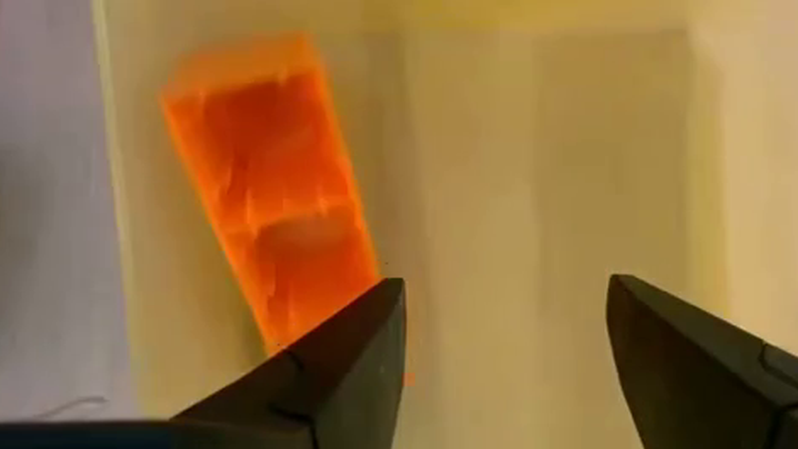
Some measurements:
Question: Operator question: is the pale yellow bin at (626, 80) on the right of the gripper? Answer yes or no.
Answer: yes

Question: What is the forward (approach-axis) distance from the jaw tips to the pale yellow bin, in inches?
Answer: 4.1

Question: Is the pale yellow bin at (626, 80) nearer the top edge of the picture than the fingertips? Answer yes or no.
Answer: yes

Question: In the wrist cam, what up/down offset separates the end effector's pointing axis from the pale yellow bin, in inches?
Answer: up by 1.3

